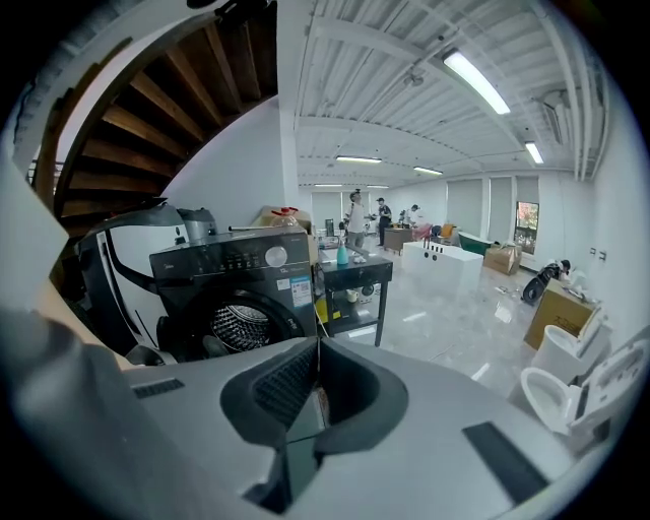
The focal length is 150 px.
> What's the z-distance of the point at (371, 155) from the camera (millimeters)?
Maybe 3479mm.
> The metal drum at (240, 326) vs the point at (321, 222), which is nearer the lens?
The metal drum at (240, 326) is closer.
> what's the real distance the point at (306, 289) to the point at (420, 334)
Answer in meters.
Somewhere around 1.51m.
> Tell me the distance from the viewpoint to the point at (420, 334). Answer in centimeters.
About 133cm.
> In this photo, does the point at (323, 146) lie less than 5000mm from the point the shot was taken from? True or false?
True.
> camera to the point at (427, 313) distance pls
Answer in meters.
Depth: 1.63m.
